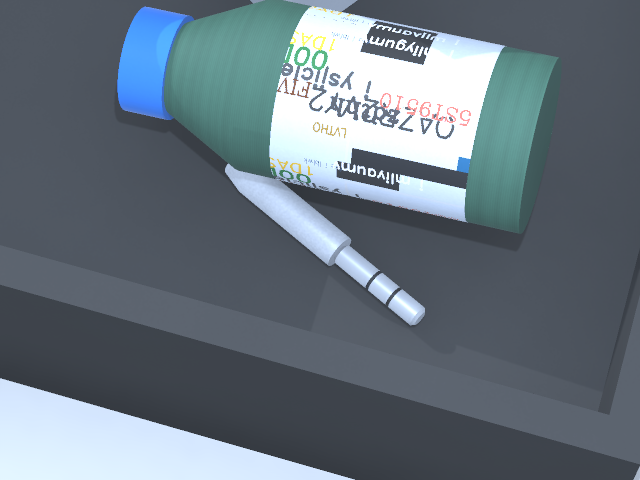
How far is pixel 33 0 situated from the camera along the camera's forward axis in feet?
2.09

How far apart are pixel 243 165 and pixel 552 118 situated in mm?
88

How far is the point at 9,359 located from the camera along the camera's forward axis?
0.57 m

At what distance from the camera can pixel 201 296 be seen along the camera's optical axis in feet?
1.97

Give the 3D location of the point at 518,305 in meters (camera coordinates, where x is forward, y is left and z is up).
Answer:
(0.598, -0.056, -0.018)

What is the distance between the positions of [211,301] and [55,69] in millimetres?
88

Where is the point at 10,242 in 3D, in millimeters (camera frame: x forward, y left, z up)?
(605, 88, -1)

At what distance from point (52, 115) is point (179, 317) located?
125mm

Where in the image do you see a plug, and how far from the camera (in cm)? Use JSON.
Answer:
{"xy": [323, 239], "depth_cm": 59.6}

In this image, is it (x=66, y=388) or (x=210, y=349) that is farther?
(x=66, y=388)

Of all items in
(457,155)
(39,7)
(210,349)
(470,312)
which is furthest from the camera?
(39,7)

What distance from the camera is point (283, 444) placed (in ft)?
1.87

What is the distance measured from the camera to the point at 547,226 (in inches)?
23.95

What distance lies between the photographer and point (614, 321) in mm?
597

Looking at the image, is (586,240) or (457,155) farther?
(586,240)

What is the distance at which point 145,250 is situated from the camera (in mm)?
604

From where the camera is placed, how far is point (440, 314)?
597 mm

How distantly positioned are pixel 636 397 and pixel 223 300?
0.14 m
